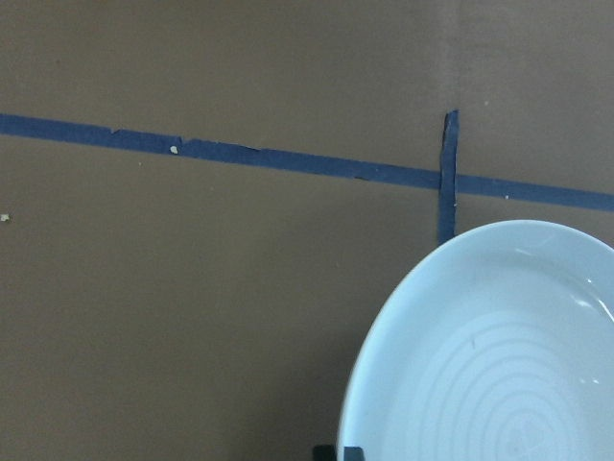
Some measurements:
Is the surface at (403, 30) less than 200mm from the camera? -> No
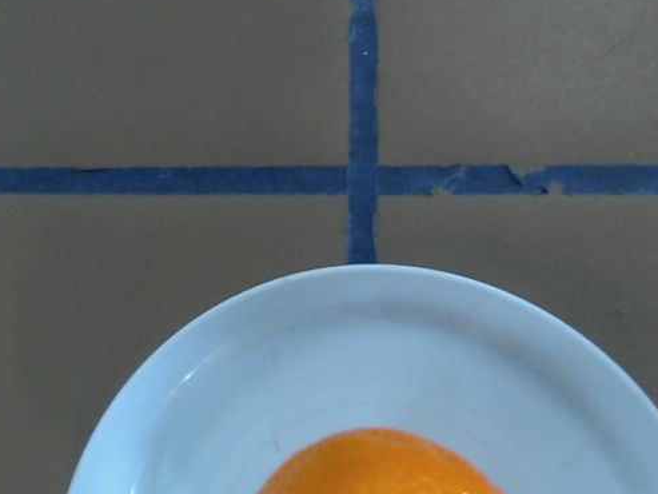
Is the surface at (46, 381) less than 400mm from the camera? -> Yes
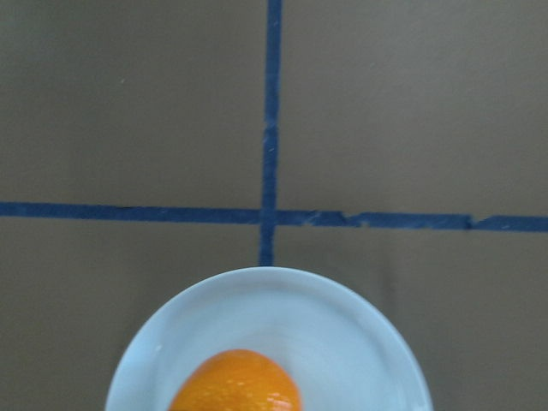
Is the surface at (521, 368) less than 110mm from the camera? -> No
